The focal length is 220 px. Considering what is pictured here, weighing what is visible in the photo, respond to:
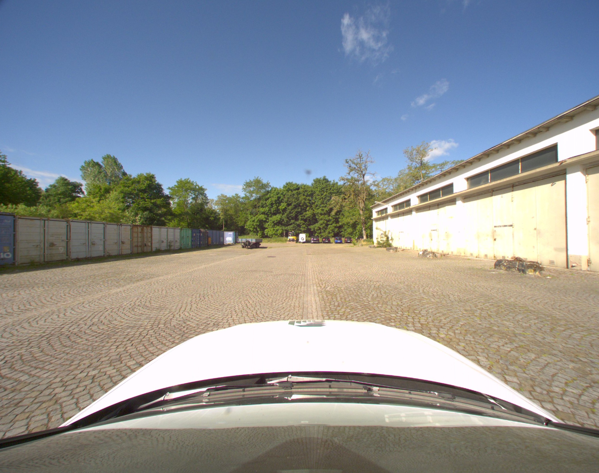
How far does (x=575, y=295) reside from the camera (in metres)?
5.06

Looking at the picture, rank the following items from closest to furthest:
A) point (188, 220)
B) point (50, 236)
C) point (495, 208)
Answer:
point (495, 208)
point (50, 236)
point (188, 220)

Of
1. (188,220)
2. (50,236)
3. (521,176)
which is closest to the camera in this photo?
(521,176)

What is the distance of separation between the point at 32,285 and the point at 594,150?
18928 millimetres

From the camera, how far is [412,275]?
8.08 meters

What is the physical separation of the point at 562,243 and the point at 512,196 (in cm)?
291

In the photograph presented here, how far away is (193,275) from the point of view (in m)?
9.45

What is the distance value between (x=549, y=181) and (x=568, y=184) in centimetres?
86

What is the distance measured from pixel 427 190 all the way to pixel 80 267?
22616 millimetres

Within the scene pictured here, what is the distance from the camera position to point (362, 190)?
3739cm

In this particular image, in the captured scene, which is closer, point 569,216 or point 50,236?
point 569,216

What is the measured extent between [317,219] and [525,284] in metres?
60.4

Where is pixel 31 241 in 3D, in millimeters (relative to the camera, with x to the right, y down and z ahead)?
(-14239, 353, 11720)

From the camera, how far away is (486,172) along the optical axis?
12.3 m

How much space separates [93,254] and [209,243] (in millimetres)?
18386

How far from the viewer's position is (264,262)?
46.1ft

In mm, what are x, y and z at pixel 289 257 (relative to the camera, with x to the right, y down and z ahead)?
(-1088, 1709, 17685)

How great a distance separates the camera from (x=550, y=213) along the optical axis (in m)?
8.94

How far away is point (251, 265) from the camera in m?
12.4

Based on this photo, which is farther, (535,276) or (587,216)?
(587,216)

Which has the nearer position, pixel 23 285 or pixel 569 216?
pixel 23 285

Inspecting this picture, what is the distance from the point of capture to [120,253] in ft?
57.0

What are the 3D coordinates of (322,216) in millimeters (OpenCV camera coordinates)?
(5223, -5033, 61314)
